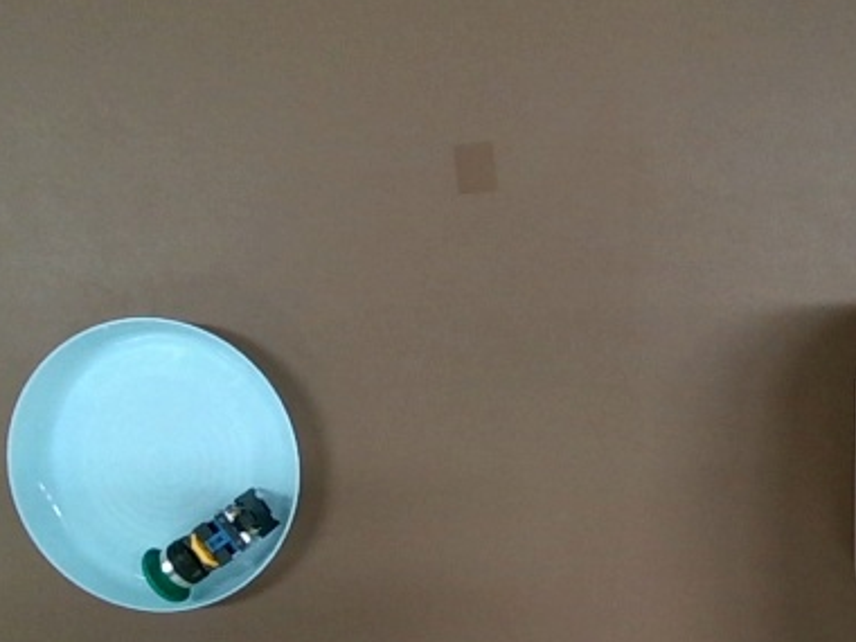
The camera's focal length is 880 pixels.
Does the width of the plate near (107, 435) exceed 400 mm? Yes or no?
No

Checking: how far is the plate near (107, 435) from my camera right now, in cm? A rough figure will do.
56

